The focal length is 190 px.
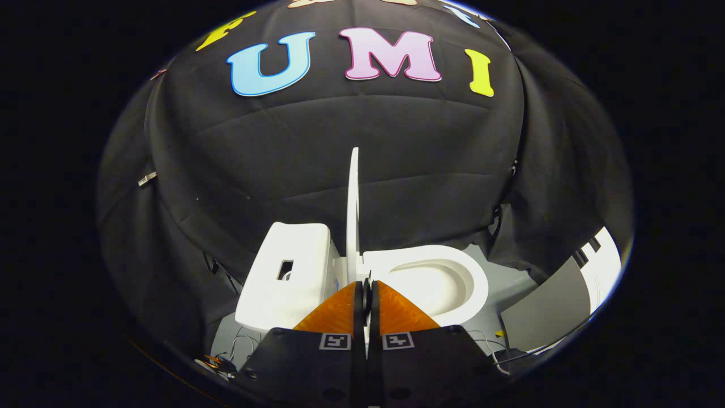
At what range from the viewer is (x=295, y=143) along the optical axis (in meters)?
0.573

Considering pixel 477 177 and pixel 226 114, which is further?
pixel 477 177

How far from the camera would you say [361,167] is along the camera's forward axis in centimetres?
68.3

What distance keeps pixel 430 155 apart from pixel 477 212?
21.78 inches

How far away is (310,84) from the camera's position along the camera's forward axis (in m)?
0.455

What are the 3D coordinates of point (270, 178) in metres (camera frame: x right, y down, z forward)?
(-0.366, -0.142, 0.627)

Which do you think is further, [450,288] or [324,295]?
[450,288]

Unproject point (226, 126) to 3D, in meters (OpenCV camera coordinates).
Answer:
(-0.507, -0.350, 0.452)

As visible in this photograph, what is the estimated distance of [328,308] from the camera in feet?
0.323

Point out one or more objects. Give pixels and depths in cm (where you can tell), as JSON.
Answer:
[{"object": "grey panel", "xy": [544, 312]}, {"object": "grey floor", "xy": [503, 283], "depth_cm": 89.8}, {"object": "white board", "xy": [601, 267]}, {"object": "tank", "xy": [286, 277], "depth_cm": 37.0}]

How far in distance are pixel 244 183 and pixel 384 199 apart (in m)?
0.586

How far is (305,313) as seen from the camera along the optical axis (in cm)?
28.8

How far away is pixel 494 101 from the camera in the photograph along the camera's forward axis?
557mm

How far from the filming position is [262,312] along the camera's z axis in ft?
0.872

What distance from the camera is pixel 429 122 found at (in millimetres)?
614

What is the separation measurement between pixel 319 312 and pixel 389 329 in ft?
0.140

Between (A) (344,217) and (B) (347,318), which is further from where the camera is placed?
(A) (344,217)

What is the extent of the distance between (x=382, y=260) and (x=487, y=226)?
97.2 centimetres
